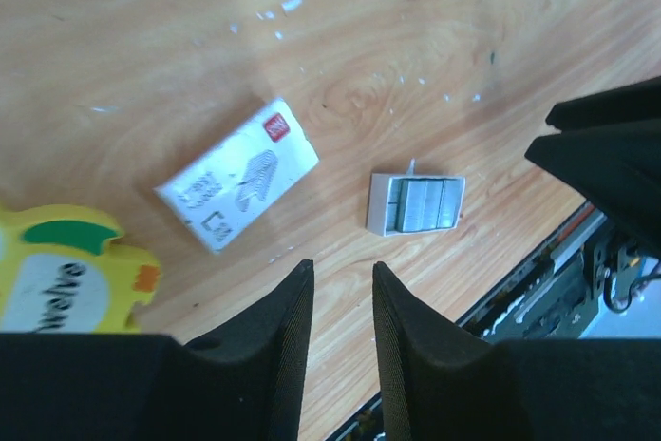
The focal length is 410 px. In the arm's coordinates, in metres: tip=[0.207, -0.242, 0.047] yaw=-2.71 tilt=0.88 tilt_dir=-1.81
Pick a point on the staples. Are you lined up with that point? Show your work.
Staples: pixel (423, 201)
Where the gripper would land if lowered vertically: (285, 241)
Error right in the image ≈ 0.073 m
Error up in the image ≈ 0.013 m
Image right, in the arm's axes = (cos(yaw), sin(yaw)) = (cos(-2.71), sin(-2.71)) = (-0.908, -0.418)
Image up, in the arm's axes = (-sin(yaw), cos(yaw)) = (0.418, -0.908)
Move = error right × image right + error up × image up = 0.073 × (-0.908, -0.418) + 0.013 × (0.418, -0.908) = (-0.061, -0.042) m
Target = tip + move = (0.207, -0.242) + (-0.061, -0.042) = (0.146, -0.284) m
Length of the move = √((-0.061)² + (-0.042)²) = 0.074 m
Lined up (within 0.02 m)? 0.074 ≥ 0.02, so no
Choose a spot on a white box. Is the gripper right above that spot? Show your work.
White box: pixel (237, 175)
Where the gripper would land if lowered vertically: (285, 241)
Error right in the image ≈ -0.028 m
Error up in the image ≈ 0.033 m
Image right, in the arm's axes = (cos(yaw), sin(yaw)) = (cos(-2.71), sin(-2.71)) = (-0.908, -0.418)
Image up, in the arm's axes = (-sin(yaw), cos(yaw)) = (0.418, -0.908)
Move = error right × image right + error up × image up = -0.028 × (-0.908, -0.418) + 0.033 × (0.418, -0.908) = (0.039, -0.018) m
Target = tip + move = (0.207, -0.242) + (0.039, -0.018) = (0.246, -0.260) m
Length of the move = √(0.039² + (-0.018)²) = 0.043 m
Lined up (within 0.02 m)? 0.043 ≥ 0.02, so no
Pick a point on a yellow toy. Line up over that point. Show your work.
Yellow toy: pixel (29, 270)
Where the gripper would land if lowered vertically: (285, 241)
Error right in the image ≈ -0.090 m
Error up in the image ≈ 0.010 m (measured in the arm's xy plane; from this camera angle, the point appears below the landing spot)
Image right, in the arm's axes = (cos(yaw), sin(yaw)) = (cos(-2.71), sin(-2.71)) = (-0.908, -0.418)
Image up, in the arm's axes = (-sin(yaw), cos(yaw)) = (0.418, -0.908)
Move = error right × image right + error up × image up = -0.090 × (-0.908, -0.418) + 0.010 × (0.418, -0.908) = (0.086, 0.029) m
Target = tip + move = (0.207, -0.242) + (0.086, 0.029) = (0.293, -0.213) m
Length of the move = √(0.086² + 0.029²) = 0.091 m
Lined up before the move (within 0.02 m)? 0.091 ≥ 0.02, so no
